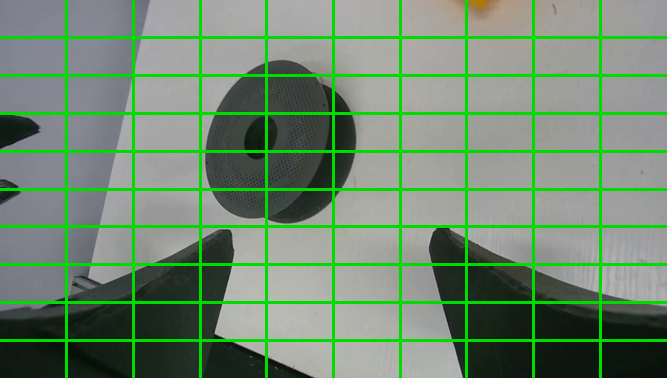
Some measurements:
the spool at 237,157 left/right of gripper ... left
